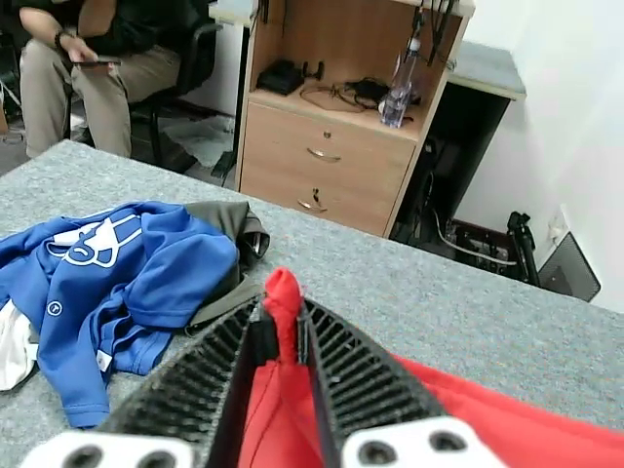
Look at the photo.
From this vantage point, how far off is the wooden drawer cabinet near column 331, row 167 (m)?

It's 1.27 metres away.

Report the depth value at the spot at pixel column 557, row 253. In m, please.

I'd estimate 1.30 metres.

depth of the spot at pixel column 526, row 128
In m, please.

Around 1.43 metres.

Report the depth value at the spot at pixel column 320, row 158. In m, please.

About 1.26 metres.

The spot at pixel column 374, row 197: less than 0.9 metres from camera? (yes/no)

no

What's the 3D distance the wooden drawer cabinet near column 331, row 167 to the spot at pixel column 526, row 128 (m)?

They're about 0.68 metres apart.

Can you tell how far the spot at pixel column 434, row 315 is from the camera (m)?

The spot at pixel column 434, row 315 sits about 0.52 metres away.

How far away does the spot at pixel column 199, row 99 sit from the point where this was shot (m)?

Depth: 2.11 metres.

